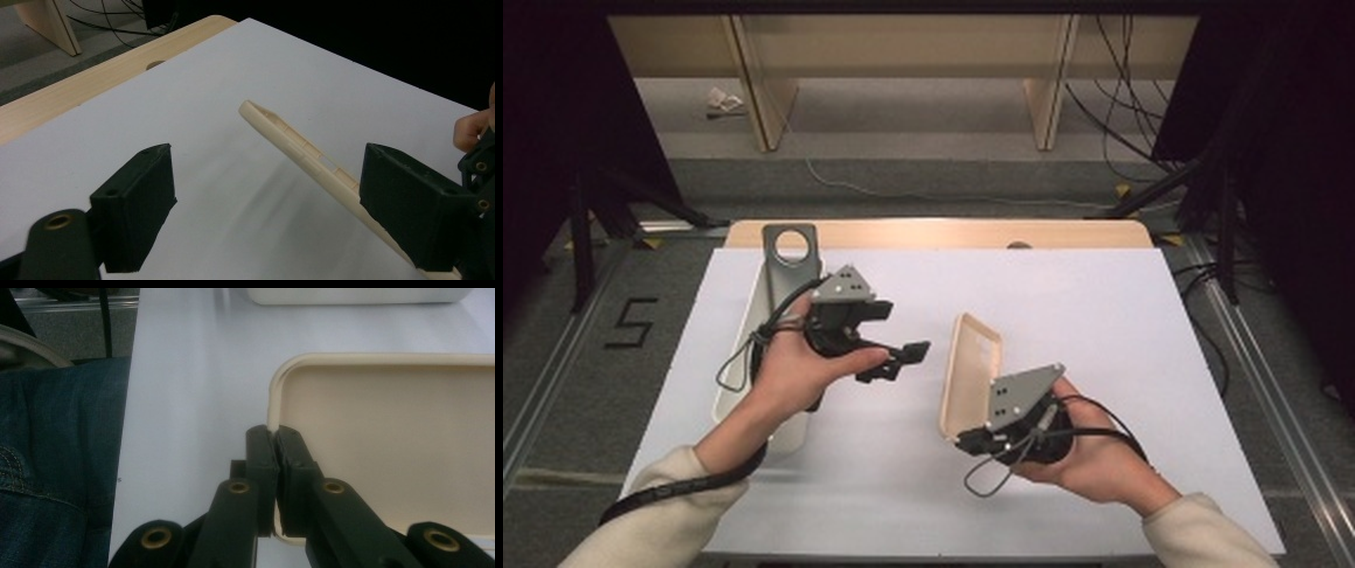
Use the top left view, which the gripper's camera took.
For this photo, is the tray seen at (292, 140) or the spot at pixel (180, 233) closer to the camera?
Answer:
The tray seen at (292, 140).
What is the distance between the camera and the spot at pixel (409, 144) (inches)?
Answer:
14 inches.
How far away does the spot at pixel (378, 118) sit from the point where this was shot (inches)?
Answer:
15 inches.
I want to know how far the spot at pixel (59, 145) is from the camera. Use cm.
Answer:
30 centimeters.
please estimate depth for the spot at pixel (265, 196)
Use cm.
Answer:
28 centimeters.
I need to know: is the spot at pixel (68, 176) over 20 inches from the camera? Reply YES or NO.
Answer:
NO.
